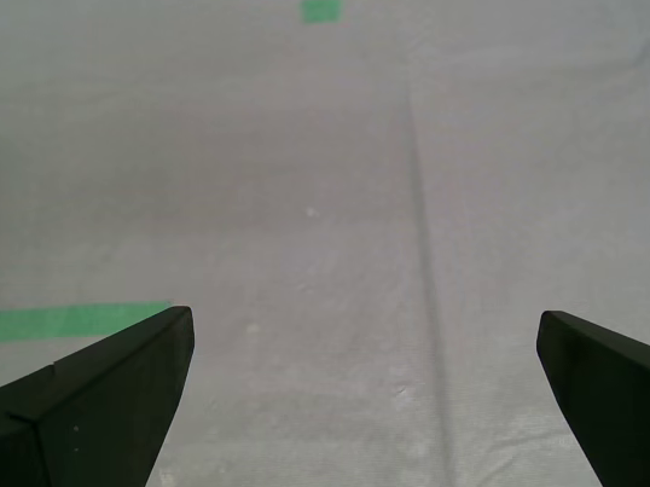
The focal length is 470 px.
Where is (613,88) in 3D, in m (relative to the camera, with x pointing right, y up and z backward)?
(0.200, 0.108, -0.320)

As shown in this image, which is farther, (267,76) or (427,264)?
(267,76)

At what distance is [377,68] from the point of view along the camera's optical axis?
12.73 inches

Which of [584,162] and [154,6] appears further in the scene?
[154,6]

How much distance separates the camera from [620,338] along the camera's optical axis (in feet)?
0.29

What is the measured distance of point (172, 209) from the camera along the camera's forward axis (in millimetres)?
300

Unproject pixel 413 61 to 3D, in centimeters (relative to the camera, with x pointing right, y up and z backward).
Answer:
(6.2, 12.8, -32.5)

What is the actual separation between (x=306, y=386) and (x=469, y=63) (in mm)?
243

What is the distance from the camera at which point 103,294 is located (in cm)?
28.8

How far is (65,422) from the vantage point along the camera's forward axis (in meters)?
0.06

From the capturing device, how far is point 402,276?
0.29 metres

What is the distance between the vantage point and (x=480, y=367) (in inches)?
10.94

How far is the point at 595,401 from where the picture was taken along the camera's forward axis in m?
0.09

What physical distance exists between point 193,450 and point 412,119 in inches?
9.77

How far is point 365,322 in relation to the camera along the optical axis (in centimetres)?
28.4

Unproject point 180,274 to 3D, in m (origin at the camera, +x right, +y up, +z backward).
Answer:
(-0.090, -0.020, -0.290)

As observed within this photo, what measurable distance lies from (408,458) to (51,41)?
0.37 m

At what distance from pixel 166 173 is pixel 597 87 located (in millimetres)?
301

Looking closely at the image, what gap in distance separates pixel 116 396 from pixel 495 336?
25.1cm

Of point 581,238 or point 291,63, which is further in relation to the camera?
point 291,63

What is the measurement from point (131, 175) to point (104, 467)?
264mm
